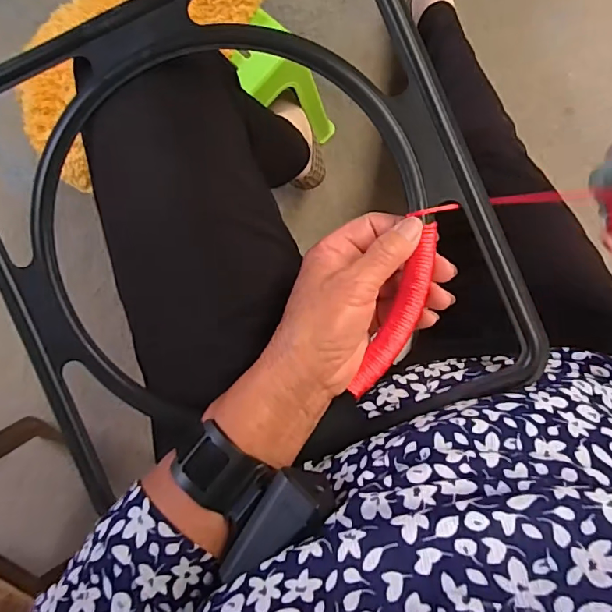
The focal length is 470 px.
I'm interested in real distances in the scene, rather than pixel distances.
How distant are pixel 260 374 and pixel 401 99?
0.630 feet

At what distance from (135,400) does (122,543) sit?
0.11 meters

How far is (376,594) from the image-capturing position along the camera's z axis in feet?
0.67

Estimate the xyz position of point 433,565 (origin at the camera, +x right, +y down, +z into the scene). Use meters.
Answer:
(0.053, 0.107, 0.206)

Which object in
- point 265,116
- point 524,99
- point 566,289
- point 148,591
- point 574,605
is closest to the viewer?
point 574,605

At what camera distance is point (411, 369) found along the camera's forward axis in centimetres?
33.5

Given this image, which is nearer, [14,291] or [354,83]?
[354,83]

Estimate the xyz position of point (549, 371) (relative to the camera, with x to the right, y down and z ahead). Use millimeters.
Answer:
(158, 41, 306)

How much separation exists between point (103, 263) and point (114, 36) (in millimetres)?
157

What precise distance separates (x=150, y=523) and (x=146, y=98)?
0.27 m

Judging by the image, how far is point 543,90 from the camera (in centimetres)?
78.2

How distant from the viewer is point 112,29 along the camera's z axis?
0.982 ft

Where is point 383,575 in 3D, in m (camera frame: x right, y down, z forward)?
(0.033, 0.112, 0.209)

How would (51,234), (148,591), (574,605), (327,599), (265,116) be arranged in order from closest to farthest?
(574,605), (327,599), (148,591), (51,234), (265,116)

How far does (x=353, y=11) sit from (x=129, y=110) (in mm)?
757

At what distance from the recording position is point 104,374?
0.36 meters

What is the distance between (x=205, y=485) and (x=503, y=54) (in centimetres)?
87.7

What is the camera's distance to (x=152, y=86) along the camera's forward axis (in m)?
0.32

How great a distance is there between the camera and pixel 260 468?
0.935 feet

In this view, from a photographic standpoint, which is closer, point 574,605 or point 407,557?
point 574,605

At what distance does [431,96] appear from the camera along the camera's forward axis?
28.5 centimetres

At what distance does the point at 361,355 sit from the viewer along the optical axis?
0.31 m

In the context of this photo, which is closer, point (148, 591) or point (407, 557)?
point (407, 557)
